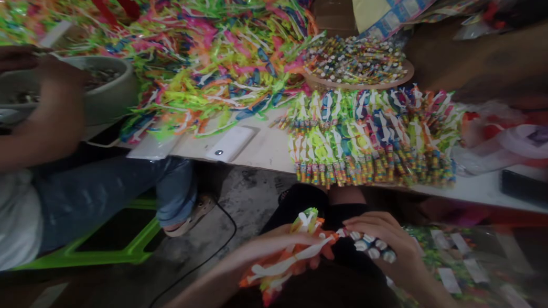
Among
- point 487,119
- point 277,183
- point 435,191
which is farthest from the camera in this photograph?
point 277,183

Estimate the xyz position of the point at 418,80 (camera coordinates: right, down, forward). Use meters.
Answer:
(0.502, -0.340, 0.481)

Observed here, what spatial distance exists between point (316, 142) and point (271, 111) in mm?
263

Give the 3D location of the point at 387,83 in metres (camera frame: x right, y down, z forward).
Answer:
(0.333, -0.274, 0.423)

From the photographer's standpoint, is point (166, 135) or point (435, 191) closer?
point (435, 191)

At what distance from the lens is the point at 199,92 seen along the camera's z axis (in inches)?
23.97

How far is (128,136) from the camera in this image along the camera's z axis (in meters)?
0.575

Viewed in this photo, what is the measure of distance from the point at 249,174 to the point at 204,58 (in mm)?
768

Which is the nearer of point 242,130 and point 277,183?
point 242,130

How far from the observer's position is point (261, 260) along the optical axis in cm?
22.9

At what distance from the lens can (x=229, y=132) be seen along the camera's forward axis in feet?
1.677

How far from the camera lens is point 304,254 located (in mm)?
217

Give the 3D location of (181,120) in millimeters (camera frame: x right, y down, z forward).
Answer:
(-280, -139, 570)

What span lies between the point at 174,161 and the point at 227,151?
38.1 cm

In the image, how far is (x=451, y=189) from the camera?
0.334 metres

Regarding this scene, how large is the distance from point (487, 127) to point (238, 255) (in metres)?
0.787

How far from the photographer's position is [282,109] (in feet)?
1.965

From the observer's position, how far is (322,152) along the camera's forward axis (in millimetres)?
395

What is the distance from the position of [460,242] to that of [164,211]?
121.6cm

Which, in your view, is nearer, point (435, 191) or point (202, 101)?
point (435, 191)

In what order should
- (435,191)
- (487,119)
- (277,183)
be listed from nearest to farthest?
(435,191) → (487,119) → (277,183)

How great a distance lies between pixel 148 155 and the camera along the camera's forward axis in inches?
20.89

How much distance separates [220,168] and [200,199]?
235mm
